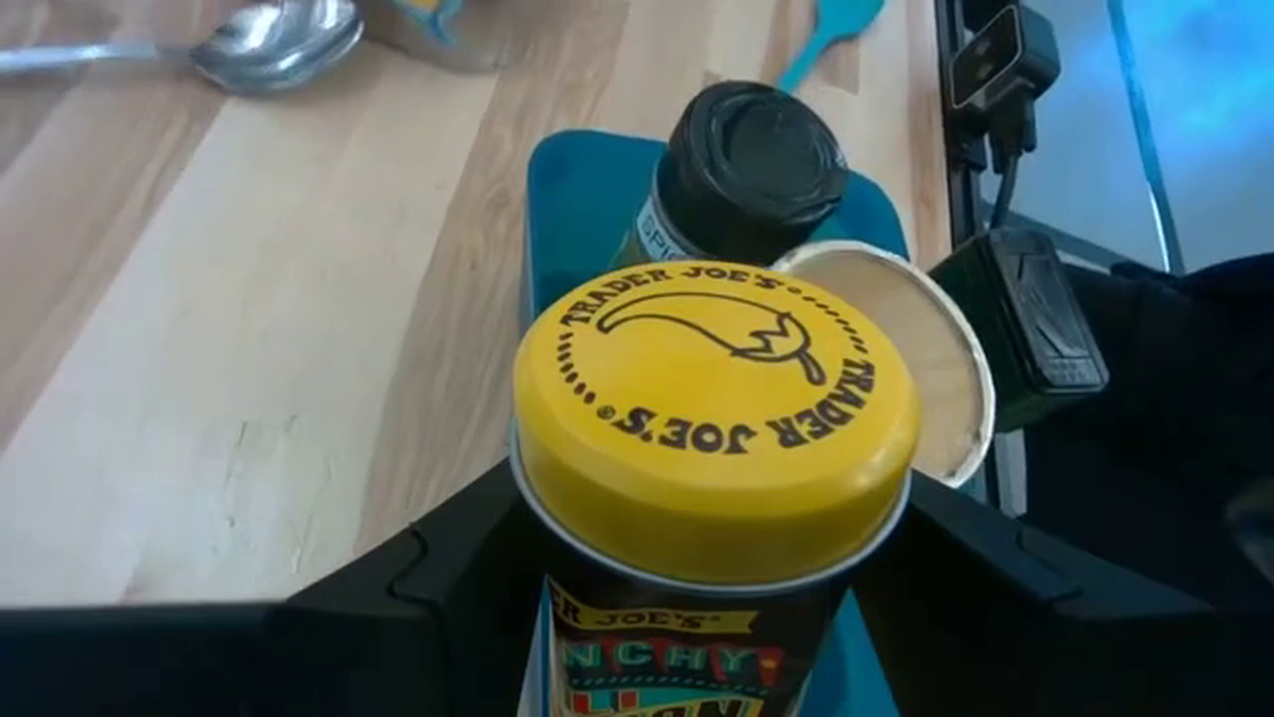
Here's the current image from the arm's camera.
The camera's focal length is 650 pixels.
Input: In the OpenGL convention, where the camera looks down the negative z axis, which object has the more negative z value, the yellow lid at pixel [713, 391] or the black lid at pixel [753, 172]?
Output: the black lid
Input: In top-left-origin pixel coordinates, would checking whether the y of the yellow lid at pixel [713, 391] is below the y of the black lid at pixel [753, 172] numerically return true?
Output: no
